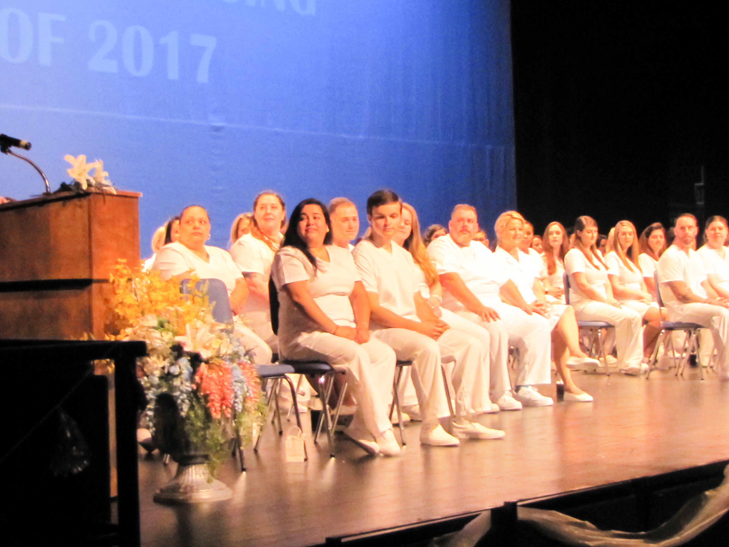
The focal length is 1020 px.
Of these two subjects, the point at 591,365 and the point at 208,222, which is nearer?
the point at 208,222

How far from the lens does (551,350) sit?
19.9 feet

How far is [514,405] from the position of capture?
5813 millimetres

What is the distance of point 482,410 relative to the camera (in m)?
4.86

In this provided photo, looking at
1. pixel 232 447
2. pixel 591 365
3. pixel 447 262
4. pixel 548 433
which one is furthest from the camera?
pixel 591 365

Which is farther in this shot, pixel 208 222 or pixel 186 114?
pixel 186 114

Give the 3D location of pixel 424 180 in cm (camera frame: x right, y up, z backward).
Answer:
(46, 71, -772)

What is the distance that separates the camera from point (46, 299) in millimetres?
3123

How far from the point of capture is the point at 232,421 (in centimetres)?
348

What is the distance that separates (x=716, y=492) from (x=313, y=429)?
2534 millimetres

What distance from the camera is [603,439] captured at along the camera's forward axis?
429 cm

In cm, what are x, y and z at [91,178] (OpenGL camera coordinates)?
(-84, 29, -315)

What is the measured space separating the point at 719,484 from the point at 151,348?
6.08 feet

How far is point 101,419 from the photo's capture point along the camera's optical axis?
2.05m

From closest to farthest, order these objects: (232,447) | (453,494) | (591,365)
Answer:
1. (453,494)
2. (232,447)
3. (591,365)

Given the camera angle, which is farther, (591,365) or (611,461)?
(591,365)

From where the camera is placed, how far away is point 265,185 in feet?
22.2

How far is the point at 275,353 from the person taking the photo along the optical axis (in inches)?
211

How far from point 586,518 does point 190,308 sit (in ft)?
5.00

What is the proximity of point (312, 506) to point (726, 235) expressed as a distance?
19.0ft

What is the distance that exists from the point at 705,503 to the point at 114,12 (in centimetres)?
469

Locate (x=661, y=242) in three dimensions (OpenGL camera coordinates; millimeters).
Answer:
(2505, 265, -8483)

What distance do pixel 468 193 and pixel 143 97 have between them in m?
2.87
